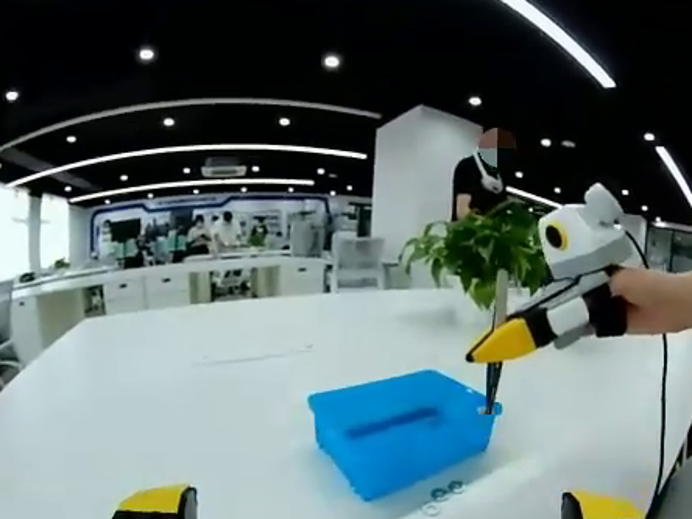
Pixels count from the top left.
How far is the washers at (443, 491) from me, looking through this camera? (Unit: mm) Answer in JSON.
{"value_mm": 221}
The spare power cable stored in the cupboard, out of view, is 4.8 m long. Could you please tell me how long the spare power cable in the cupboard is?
The spare power cable in the cupboard is 4.8 m long.
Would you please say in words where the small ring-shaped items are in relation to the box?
The small rings are on the white table, next to the near side of the blue box.
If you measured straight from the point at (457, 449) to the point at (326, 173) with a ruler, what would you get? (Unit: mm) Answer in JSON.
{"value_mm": 5688}
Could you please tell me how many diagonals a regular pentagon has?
A regular pentagon has five diagonals.
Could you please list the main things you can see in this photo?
I can see a white table, a blue plastic box, a hand holding a gripper with yellow tips, a green leafy plant, some small rings, a chair, desks, people in the background and ceiling lights.
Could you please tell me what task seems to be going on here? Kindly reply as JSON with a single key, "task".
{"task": "using a hand-held gripper at the edge of a blue plastic box on a white table"}
